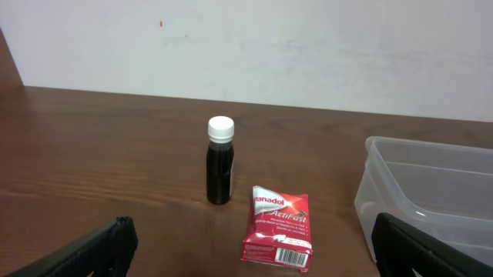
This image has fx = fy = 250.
Q: Needed: the hand-frame displacement taking the fingertips to the red packet at pixel x=277, y=231. Tell me briefly.
A: Looks like 0.030m right, 0.124m down and 0.116m forward.
Q: How far from the camera would you say the white cap at pixel x=221, y=128 is? Tell me briefly.
A: About 0.276m from the camera.
